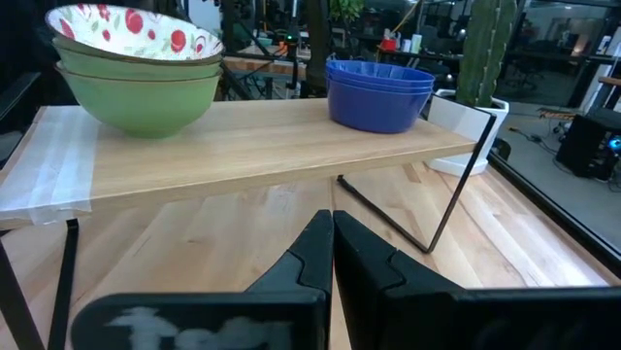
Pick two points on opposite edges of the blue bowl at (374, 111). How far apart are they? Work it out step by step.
Actual span ≈ 9.6 cm
Edges: (328, 103), (419, 113)
Span in the image = √((419 − 328)² + (113 − 103)²) = 92 px
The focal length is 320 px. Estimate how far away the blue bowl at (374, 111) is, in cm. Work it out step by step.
Depth = focal length × actual span / span in the image = 320 × 9.6 / 92 = 33.4 cm
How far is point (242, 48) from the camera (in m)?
2.060
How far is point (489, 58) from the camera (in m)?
0.532
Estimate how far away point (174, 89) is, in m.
0.235
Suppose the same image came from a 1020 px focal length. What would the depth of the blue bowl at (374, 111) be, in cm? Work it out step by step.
Depth = focal length × actual span / span in the image = 1020 × 9.6 / 92 = 106.4 cm
